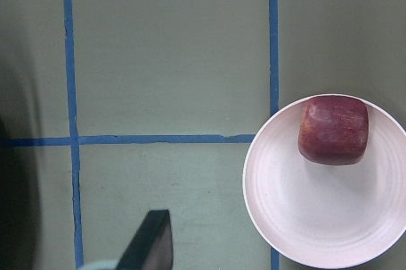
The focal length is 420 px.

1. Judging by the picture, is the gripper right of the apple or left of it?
Left.
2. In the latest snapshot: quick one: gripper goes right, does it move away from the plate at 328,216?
No.
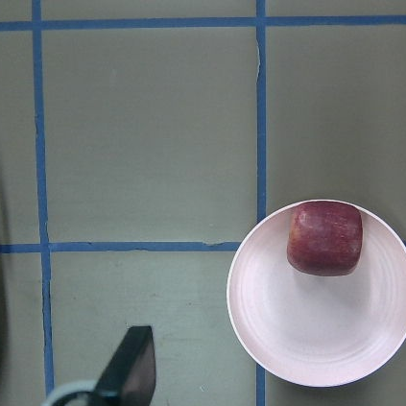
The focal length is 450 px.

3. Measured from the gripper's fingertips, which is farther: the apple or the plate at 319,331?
The plate.
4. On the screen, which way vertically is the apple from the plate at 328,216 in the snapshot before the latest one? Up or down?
Up.
